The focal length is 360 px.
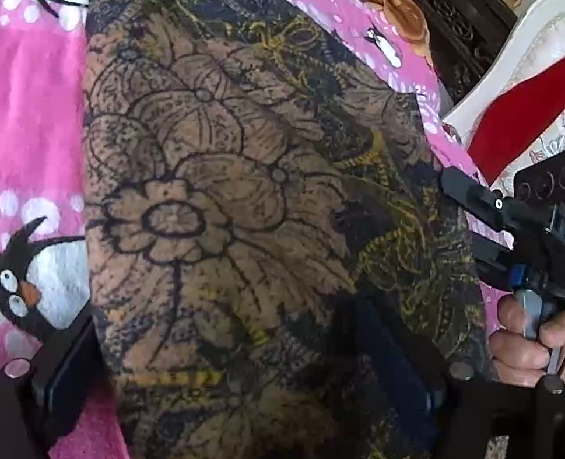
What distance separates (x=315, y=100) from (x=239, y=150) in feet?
0.204

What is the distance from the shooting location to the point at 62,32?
0.360 ft

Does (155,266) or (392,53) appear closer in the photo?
(155,266)

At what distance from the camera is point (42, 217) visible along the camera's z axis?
9.2cm

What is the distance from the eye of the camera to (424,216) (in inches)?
6.98

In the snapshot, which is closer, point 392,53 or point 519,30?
point 392,53

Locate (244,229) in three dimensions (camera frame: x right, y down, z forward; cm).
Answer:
(-1.2, 0.0, 11.0)

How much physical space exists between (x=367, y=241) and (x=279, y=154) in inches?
2.04

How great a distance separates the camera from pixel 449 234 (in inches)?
7.26

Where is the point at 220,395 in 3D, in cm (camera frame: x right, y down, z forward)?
(-1.5, 4.4, 8.6)

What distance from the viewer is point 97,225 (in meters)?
0.085

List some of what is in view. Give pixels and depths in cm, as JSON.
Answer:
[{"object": "floral garment", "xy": [254, 209], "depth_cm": 11.7}]

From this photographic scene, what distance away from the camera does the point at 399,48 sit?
48.2 centimetres

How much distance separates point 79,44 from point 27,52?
0.023m

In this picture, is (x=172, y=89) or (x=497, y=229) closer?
(x=172, y=89)

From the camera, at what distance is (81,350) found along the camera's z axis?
0.079m

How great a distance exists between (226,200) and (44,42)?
10.0 cm

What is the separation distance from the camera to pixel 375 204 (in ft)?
0.526
